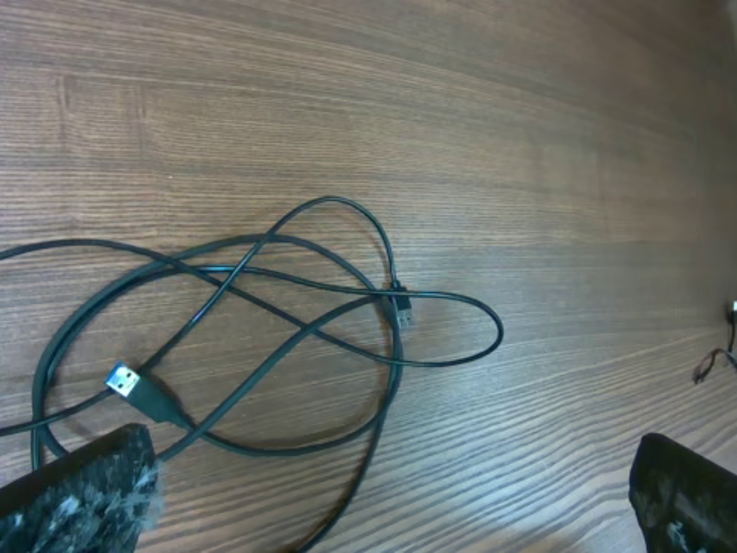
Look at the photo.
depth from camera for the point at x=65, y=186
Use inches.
approximately 10.3 inches

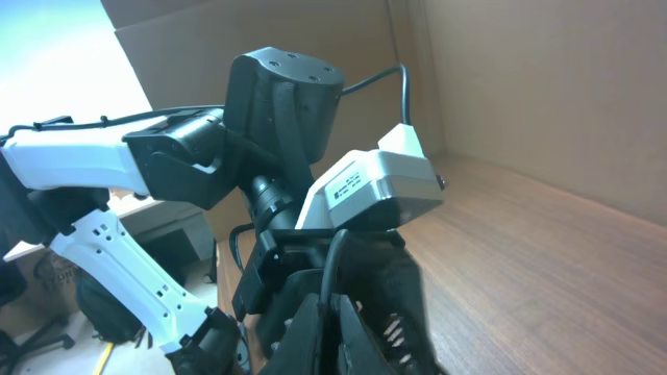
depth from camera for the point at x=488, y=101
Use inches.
approximately 34.2 inches

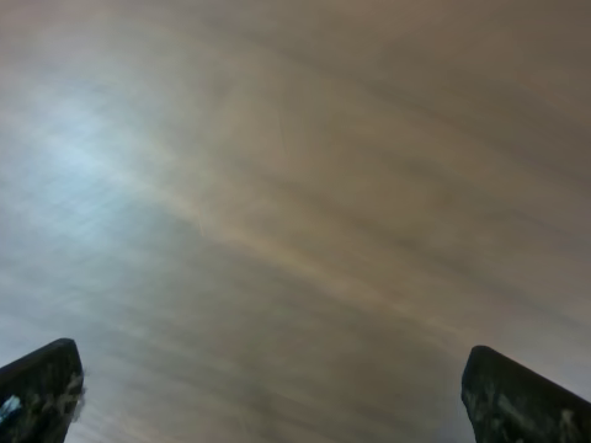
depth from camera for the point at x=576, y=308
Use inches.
approximately 11.7 inches

